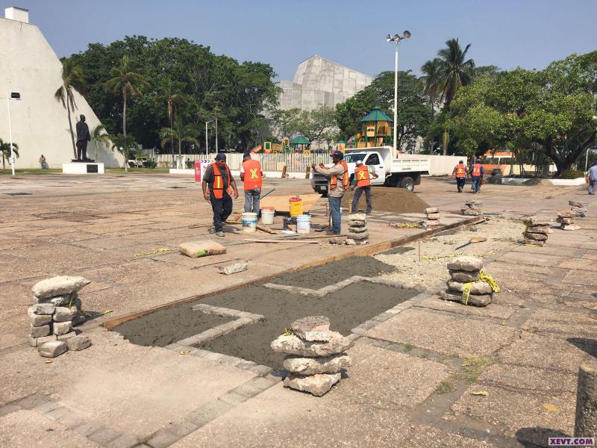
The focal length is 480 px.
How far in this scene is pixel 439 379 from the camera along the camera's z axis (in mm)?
3779

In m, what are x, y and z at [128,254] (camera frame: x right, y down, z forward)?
(-2.93, 0.52, 8.32)

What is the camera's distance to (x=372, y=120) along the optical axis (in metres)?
36.0

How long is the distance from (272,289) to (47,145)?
153ft

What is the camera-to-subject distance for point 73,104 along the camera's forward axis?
4716cm

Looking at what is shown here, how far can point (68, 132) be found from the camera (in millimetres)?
47375

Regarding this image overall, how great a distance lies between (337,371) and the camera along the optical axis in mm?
3693

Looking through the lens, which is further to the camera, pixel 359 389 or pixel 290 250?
pixel 290 250

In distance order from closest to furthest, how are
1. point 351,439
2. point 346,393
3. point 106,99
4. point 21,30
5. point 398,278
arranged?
point 351,439 < point 346,393 < point 398,278 < point 21,30 < point 106,99

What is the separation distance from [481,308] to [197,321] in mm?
3311

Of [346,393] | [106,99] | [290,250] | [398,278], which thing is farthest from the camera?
[106,99]

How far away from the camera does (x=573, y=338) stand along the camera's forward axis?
4719 mm

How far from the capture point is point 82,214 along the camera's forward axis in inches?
543

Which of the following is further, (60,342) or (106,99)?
(106,99)

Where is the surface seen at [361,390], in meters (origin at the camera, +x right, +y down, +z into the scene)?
(0.47, 1.24, 3.59)

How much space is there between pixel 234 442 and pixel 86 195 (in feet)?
63.7

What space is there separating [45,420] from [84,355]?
109cm

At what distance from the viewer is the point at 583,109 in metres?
28.9

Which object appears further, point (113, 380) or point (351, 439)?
point (113, 380)

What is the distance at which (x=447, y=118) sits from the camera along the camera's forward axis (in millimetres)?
48156

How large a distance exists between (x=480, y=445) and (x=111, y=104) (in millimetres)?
64893

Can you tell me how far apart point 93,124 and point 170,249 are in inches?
1807

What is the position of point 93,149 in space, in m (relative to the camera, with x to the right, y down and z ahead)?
(-21.00, -7.61, 49.34)
